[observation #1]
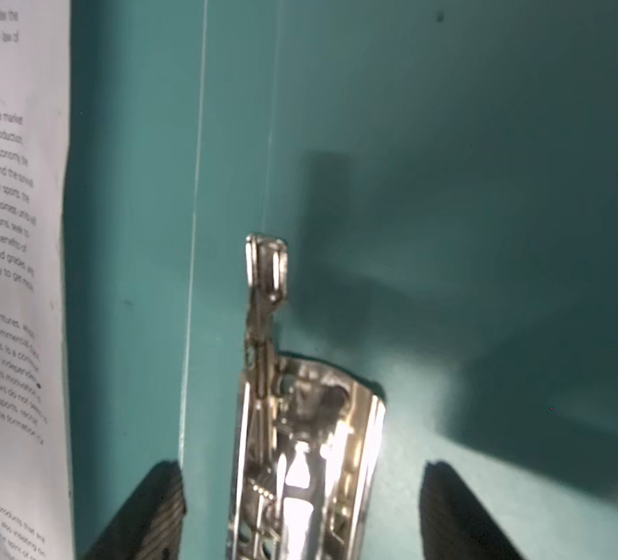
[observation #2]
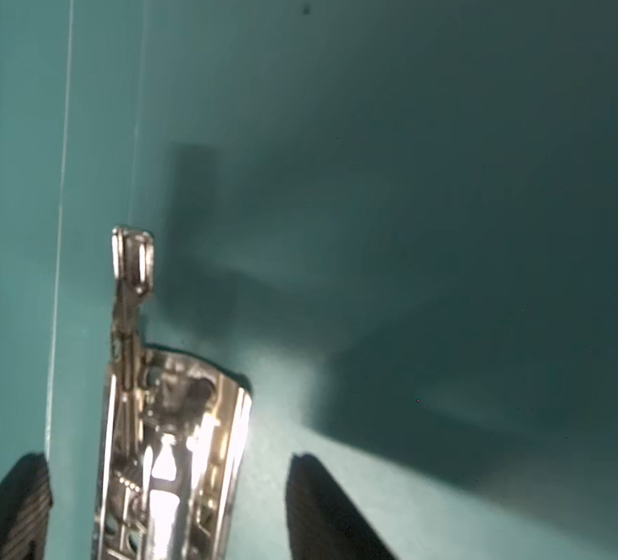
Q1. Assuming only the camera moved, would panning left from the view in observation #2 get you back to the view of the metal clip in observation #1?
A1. yes

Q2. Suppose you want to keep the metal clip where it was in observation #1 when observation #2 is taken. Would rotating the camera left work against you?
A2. no

